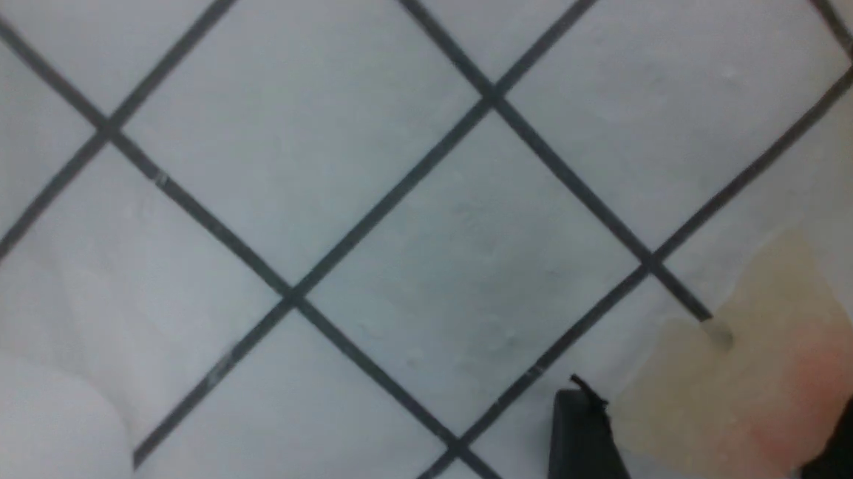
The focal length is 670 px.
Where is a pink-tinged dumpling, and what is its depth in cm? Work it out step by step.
Location: (738, 412)
Opposite edges: (655, 459), (843, 308)
Span in pixels = √((843 − 655)² + (459 − 308)²) = 241 px
True span ≈ 4.4 cm
Distance = focal length × true span ÷ span in pixels = 670 × 4.4 ÷ 241 = 12.2 cm
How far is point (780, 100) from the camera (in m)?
0.119
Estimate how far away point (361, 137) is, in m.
0.119
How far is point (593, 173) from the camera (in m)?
0.121
